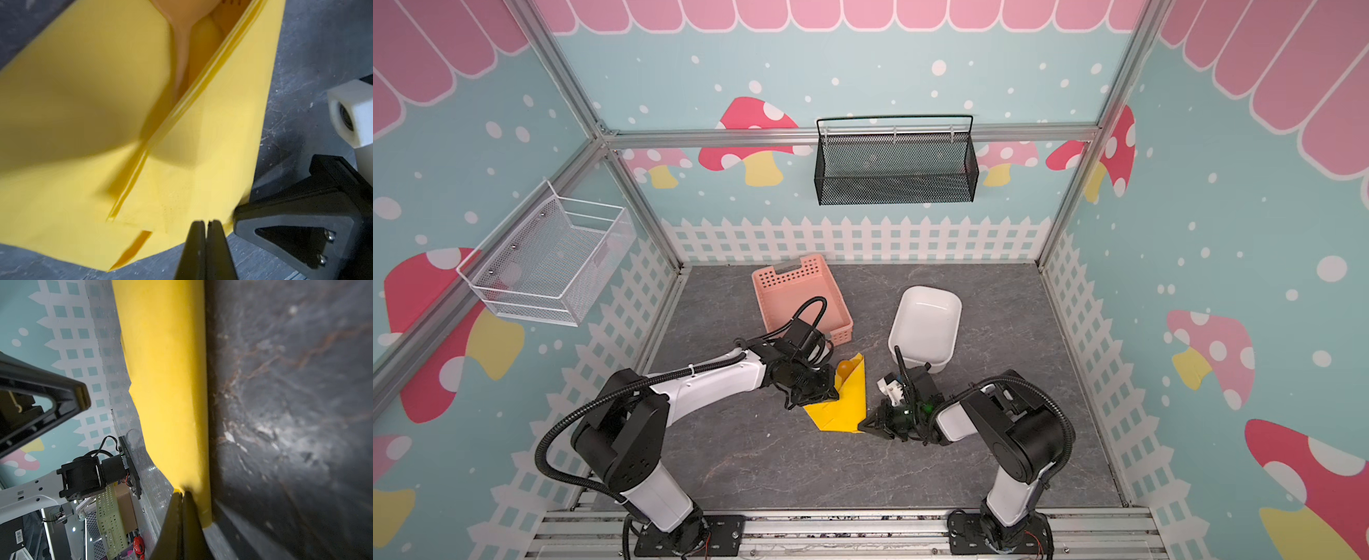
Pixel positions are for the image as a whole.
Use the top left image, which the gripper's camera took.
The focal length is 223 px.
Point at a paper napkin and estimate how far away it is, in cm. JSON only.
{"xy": [55, 129], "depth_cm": 9.6}
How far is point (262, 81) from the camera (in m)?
0.125
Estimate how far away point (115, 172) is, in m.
0.115
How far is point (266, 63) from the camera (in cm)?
12.3
